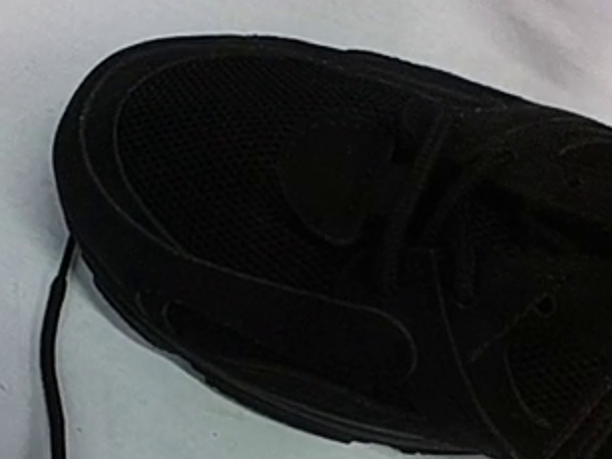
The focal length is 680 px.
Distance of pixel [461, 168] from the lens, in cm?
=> roughly 13.2cm
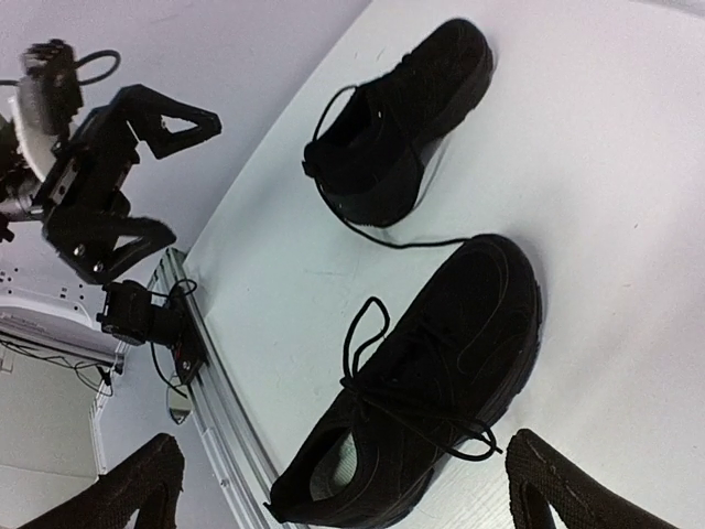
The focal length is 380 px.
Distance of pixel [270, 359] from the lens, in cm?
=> roughly 46.0cm
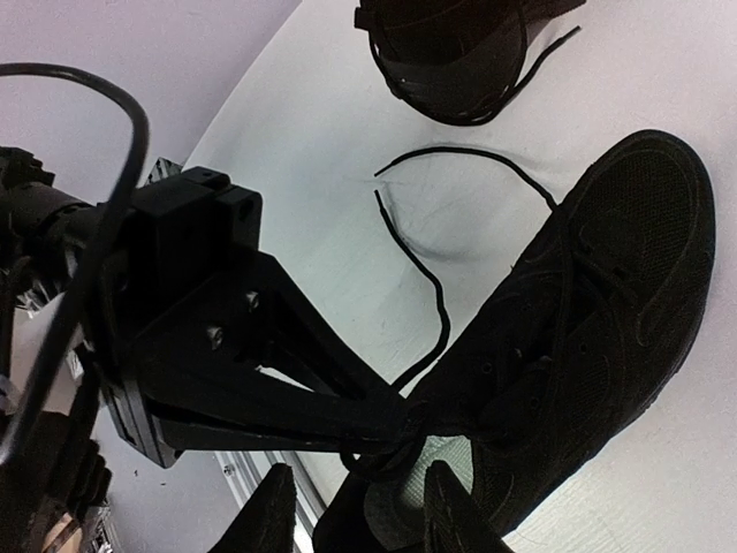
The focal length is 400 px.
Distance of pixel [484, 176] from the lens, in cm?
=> roughly 26.4cm
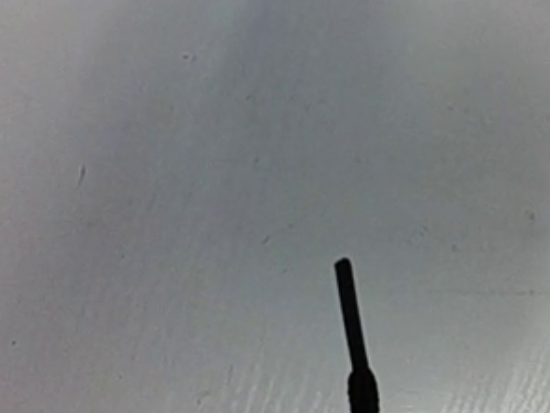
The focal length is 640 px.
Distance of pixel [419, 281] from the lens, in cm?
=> roughly 19.5cm
